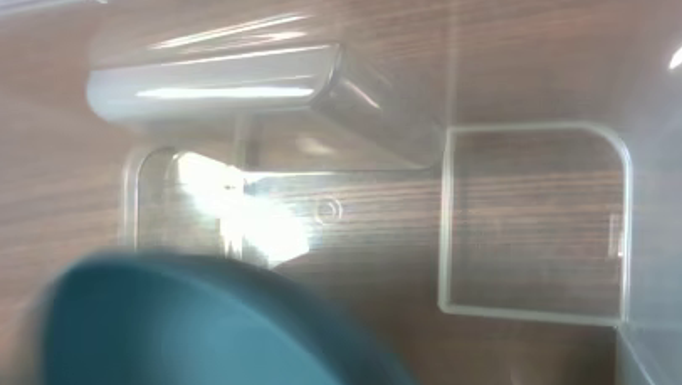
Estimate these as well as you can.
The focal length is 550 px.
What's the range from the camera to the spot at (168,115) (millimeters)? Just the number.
182
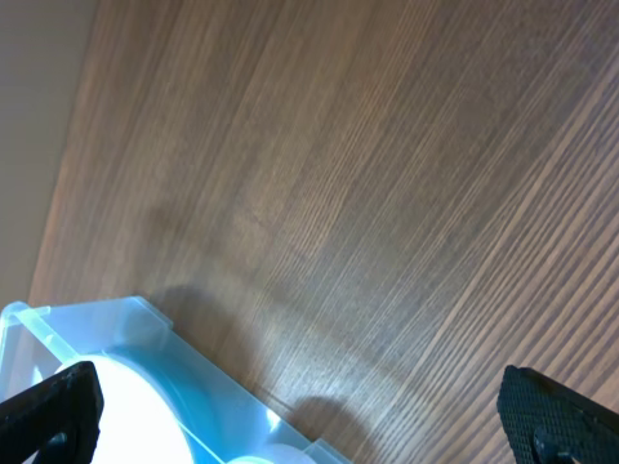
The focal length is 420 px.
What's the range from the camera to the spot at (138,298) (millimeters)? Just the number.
488
